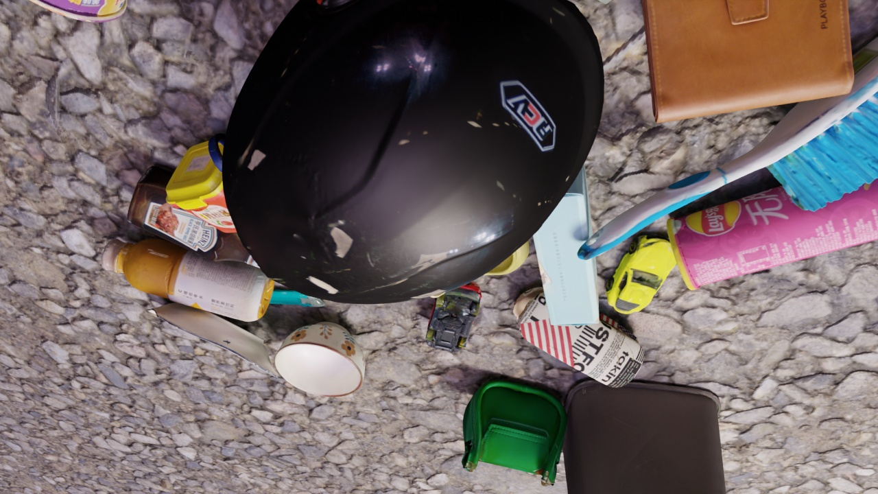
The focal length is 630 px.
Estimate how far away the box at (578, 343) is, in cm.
72.3
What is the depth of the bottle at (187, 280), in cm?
73.5
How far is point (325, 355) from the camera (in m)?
0.78
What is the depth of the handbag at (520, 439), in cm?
82.4
